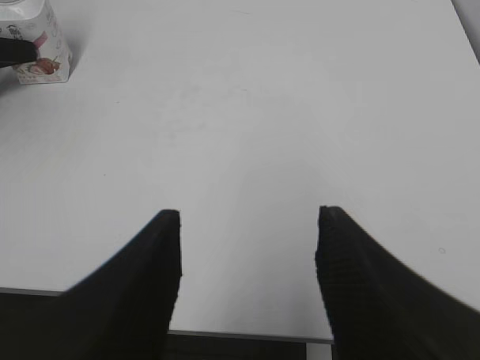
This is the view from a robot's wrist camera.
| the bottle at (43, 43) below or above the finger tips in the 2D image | above |
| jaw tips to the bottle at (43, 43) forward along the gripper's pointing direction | 32 centimetres |
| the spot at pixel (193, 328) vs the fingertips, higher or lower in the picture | lower |
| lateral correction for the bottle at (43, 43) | left |
